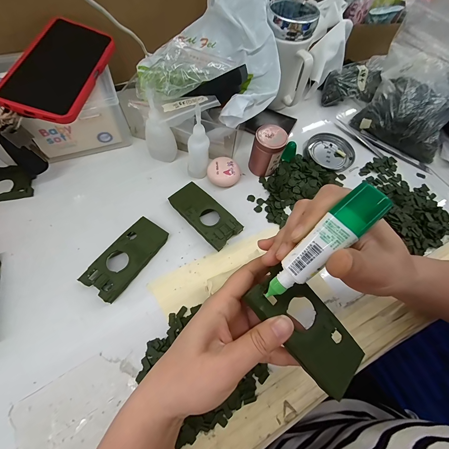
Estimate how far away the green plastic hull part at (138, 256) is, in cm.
29.2
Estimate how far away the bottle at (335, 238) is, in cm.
15.6
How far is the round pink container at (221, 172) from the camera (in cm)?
35.5
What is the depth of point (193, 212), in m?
0.315
